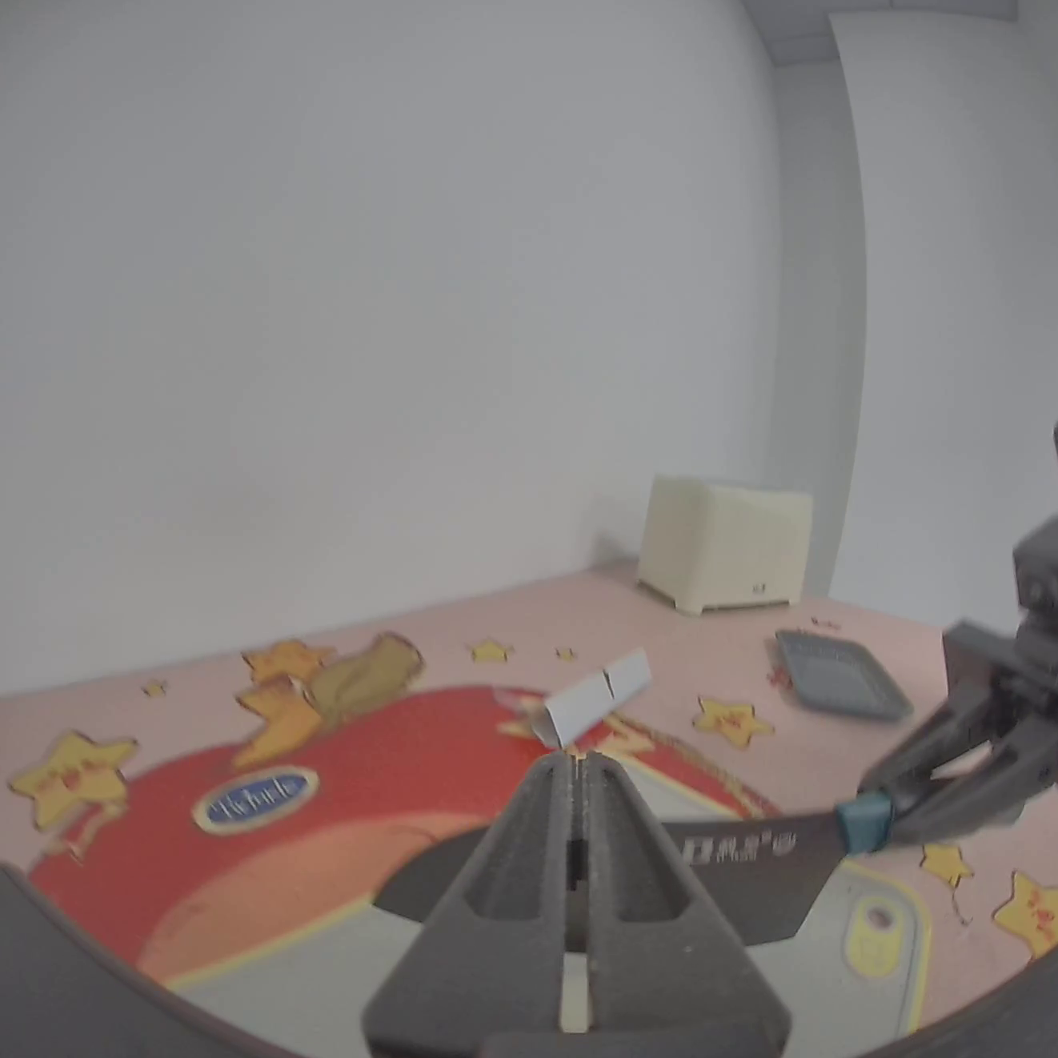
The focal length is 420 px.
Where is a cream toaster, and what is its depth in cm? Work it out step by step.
Location: (722, 544)
Endpoints: (716, 610), (732, 485)
Apparent size = √((732 - 716)² + (610 - 485)²) = 126 px
Physical size ≈ 15.6 cm
Depth = focal length · physical size / apparent size = 420 · 15.6 / 126 = 52.0 cm
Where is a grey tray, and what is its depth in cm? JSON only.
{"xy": [839, 675], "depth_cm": 36.5}
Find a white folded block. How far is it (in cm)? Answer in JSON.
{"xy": [596, 701], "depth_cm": 27.0}
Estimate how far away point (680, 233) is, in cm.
66.2
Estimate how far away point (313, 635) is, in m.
0.333
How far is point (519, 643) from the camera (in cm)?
38.4
